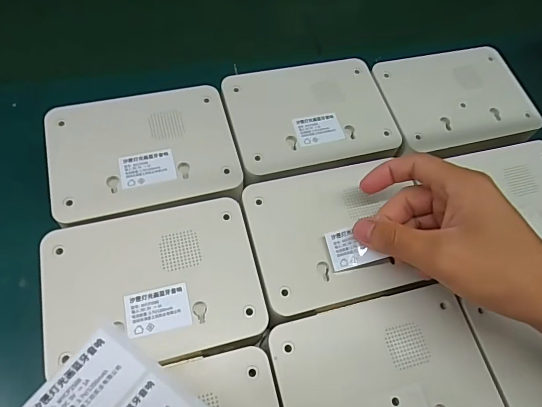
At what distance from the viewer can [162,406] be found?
0.180 meters

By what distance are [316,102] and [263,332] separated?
20.0cm

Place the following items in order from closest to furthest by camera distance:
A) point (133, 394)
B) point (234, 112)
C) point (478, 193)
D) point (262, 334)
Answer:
point (133, 394), point (478, 193), point (262, 334), point (234, 112)

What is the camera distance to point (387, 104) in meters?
0.352

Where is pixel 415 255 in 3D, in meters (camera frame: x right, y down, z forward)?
(0.088, 0.031, 0.237)

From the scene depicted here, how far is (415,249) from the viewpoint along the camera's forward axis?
0.237 m

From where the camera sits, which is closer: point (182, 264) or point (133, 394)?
point (133, 394)

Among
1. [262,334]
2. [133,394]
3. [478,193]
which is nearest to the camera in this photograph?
[133,394]

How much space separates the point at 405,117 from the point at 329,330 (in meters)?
0.199

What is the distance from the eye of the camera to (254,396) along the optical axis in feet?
0.803

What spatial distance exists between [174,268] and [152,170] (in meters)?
0.080

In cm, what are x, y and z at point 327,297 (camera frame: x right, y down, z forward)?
(3.9, 6.6, 27.4)

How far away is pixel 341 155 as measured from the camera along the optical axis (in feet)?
1.076

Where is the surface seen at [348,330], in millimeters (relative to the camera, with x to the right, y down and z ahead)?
(53, 86, 267)

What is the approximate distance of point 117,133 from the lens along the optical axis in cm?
31.1

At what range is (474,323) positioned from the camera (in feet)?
0.900

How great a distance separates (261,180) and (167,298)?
11.3 centimetres

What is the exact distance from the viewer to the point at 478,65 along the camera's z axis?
38.0cm

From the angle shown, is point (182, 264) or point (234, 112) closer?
point (182, 264)

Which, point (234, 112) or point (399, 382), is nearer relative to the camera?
point (399, 382)

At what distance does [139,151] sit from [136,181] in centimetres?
2.7

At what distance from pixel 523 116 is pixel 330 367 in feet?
0.943

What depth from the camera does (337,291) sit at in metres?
0.276
